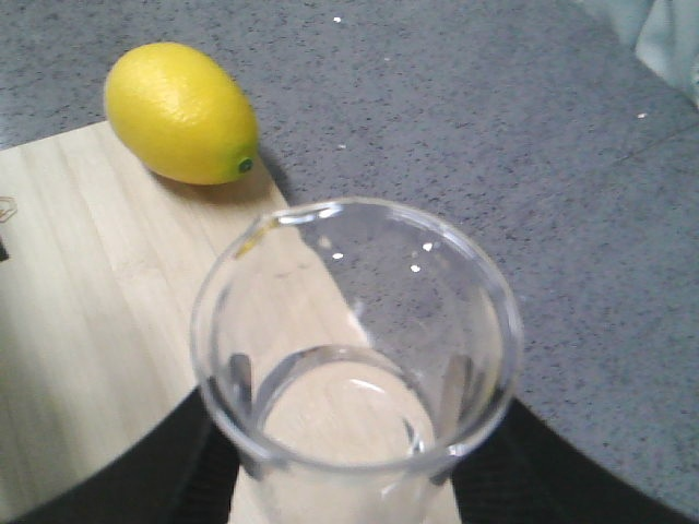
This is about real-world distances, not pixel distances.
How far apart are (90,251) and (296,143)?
0.141 m

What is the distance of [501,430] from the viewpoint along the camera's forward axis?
0.086 metres

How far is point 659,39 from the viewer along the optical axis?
0.426 metres

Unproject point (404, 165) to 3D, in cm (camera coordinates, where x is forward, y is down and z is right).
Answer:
(35.1, -5.6, 3.4)

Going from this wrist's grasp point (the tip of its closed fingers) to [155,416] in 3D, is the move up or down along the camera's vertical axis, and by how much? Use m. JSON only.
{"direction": "down", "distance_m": 0.041}

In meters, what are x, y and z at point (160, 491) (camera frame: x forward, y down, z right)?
(0.068, 0.030, -0.024)

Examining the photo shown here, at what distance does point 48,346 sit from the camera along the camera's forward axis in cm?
24.9

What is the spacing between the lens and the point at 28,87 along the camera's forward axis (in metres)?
0.344

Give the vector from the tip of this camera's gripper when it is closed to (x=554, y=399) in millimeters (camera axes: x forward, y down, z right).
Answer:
(165, 46, 105)

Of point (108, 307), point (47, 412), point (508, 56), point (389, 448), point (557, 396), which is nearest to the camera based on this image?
point (389, 448)

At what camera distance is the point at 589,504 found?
0.065 metres

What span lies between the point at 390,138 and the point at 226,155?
13.5cm

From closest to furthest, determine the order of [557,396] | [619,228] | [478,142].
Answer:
[557,396] < [619,228] < [478,142]

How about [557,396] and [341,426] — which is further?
[557,396]

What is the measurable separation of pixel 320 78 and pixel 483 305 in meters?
0.331

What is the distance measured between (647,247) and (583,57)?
0.177 m

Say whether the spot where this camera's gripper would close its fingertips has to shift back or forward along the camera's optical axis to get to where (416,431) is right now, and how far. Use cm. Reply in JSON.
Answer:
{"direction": "back", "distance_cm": 1.9}

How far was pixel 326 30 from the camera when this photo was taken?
1.342ft

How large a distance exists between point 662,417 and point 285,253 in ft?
0.903

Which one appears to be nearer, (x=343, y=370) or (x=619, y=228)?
(x=343, y=370)

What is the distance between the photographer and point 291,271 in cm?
9.3

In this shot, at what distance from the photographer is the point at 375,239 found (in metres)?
0.094

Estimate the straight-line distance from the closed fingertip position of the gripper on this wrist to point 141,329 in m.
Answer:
0.174

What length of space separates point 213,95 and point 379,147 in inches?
5.14

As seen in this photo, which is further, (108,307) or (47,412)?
(108,307)

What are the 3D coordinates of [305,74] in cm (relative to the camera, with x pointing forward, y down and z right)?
(38.2, -12.5, -3.4)

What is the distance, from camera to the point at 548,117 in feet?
1.282
